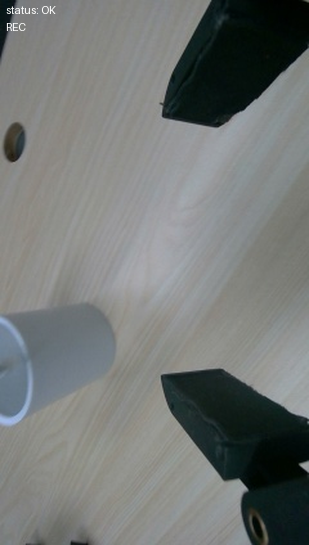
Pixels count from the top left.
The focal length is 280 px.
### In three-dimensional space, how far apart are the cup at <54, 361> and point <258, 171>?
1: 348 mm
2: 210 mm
2

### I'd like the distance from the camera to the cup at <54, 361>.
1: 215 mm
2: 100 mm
1

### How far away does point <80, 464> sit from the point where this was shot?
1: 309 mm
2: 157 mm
1

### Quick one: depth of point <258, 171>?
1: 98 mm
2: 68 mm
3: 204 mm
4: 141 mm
3

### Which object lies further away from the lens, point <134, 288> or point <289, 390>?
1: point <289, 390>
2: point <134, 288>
2

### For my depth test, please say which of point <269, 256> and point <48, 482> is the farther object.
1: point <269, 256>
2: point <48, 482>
2

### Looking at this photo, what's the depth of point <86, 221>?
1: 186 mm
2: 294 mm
2

